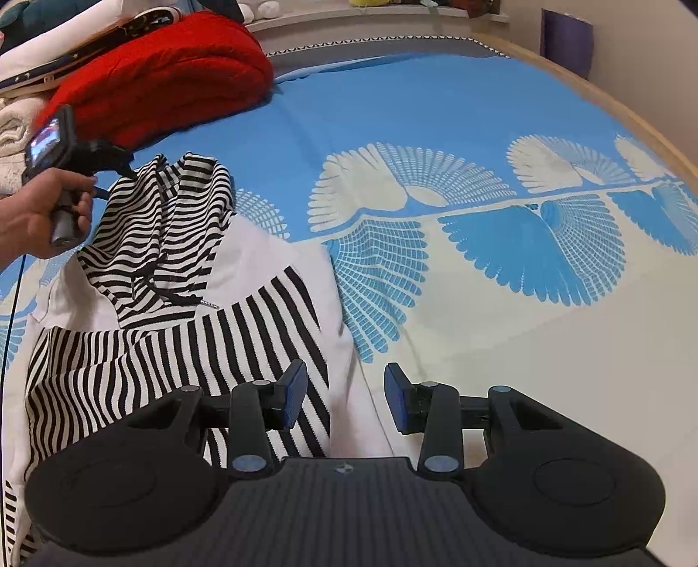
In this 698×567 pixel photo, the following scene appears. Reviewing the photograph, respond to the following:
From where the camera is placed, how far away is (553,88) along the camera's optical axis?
592 mm

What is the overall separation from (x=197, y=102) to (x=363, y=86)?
359 mm

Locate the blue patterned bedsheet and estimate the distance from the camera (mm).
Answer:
[436,131], 465 mm

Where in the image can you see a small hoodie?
(196, 340)

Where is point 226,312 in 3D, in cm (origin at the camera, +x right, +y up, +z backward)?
(-11.2, -1.8, -29.0)

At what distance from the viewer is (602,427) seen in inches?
7.61

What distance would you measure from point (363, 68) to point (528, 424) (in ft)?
2.85

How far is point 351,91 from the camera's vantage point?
1.945 feet

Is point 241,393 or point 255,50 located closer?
point 241,393

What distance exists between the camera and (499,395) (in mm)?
84

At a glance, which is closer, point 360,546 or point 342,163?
point 360,546

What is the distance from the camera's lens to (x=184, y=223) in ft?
1.24

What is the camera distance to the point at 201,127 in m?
0.59

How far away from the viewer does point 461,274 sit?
0.30 meters

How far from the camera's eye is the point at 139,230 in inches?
14.57

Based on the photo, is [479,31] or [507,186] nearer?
[507,186]

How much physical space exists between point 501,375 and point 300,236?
0.25 meters

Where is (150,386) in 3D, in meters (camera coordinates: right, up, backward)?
(-0.179, -0.086, -0.250)

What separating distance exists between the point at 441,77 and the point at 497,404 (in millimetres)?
791
